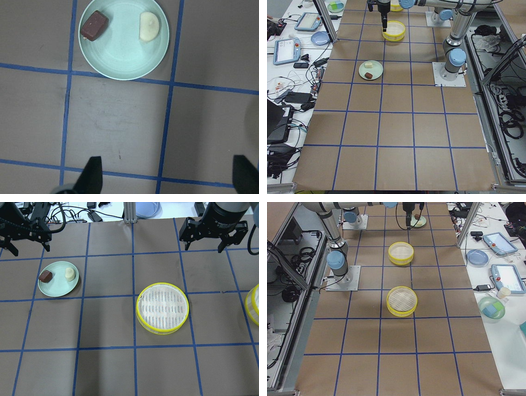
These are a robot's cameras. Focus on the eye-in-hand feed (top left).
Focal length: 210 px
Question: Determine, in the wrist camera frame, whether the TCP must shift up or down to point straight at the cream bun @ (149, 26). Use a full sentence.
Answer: To point straight at the cream bun @ (149, 26), the robot's hand shifts in its camera picture up.

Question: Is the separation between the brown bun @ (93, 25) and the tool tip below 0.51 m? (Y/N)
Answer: Y

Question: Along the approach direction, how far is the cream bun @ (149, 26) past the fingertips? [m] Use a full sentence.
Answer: Measured along the approach axis, the fingertips are short of the cream bun @ (149, 26) by 0.311 m.

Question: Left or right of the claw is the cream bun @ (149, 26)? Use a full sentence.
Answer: Horizontally, the cream bun @ (149, 26) is offset from the gripper to the left.

